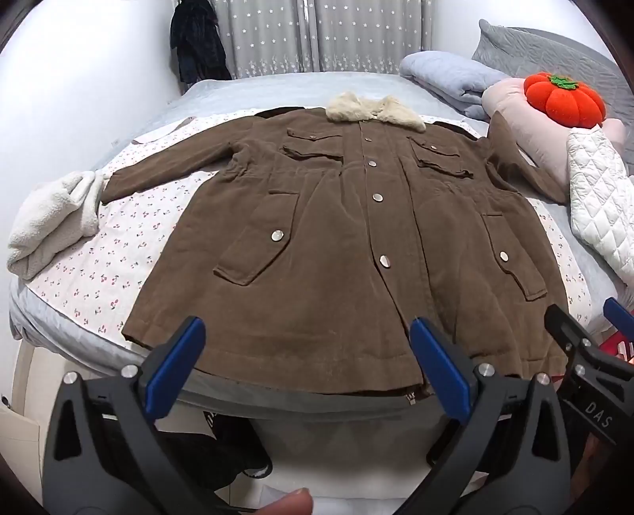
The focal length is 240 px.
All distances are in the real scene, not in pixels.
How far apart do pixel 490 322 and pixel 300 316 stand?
0.568ft

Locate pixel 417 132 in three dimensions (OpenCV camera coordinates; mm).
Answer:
(258, -293, 494)

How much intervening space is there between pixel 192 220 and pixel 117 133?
1.759 metres

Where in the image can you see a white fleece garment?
(52, 222)

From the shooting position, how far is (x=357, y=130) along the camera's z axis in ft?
1.566

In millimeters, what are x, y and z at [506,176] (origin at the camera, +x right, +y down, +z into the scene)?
(382, -151, 342)

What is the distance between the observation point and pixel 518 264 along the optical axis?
224 mm

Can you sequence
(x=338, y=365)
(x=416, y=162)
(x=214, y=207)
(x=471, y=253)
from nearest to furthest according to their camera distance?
(x=338, y=365)
(x=471, y=253)
(x=214, y=207)
(x=416, y=162)

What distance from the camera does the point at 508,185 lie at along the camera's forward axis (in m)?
0.327

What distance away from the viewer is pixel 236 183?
336mm

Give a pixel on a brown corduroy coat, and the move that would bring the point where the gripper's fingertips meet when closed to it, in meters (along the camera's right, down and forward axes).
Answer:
(337,237), offset (0.028, -0.051, 0.121)

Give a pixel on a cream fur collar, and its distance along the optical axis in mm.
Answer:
(375,109), 554 mm

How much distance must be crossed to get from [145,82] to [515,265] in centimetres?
247.4

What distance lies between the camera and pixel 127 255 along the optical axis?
0.940 ft

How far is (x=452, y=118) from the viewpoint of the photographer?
0.689 metres

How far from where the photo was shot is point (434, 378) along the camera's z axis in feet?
0.269

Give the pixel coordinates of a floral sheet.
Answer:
(99, 273)

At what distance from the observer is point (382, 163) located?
1.248ft

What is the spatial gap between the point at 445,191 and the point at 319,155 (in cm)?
21.6

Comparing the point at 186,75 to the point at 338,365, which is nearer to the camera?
the point at 338,365

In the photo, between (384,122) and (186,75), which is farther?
(186,75)
